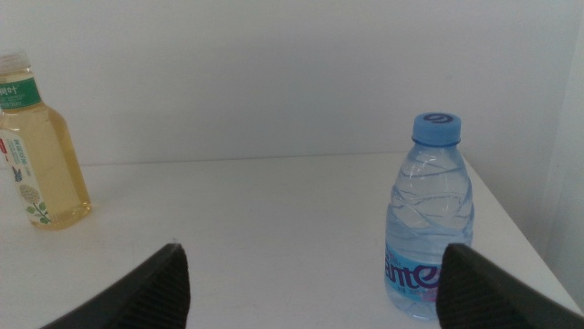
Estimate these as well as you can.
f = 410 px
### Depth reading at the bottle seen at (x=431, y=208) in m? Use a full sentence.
The depth of the bottle seen at (x=431, y=208) is 0.289 m.

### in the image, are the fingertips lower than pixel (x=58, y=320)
No.

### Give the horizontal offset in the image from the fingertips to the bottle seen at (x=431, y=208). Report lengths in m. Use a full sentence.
Seen from the wrist camera, the bottle seen at (x=431, y=208) is offset from the fingertips by 0.090 m to the right.

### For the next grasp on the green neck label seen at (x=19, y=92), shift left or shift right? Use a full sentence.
The lateral correction needed for the green neck label seen at (x=19, y=92) is to the left.

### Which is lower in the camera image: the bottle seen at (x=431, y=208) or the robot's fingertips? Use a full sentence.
In the camera image, the robot's fingertips appear lower than the bottle seen at (x=431, y=208).

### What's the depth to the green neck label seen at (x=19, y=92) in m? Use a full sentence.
The distance from the camera to the green neck label seen at (x=19, y=92) is 0.439 m.

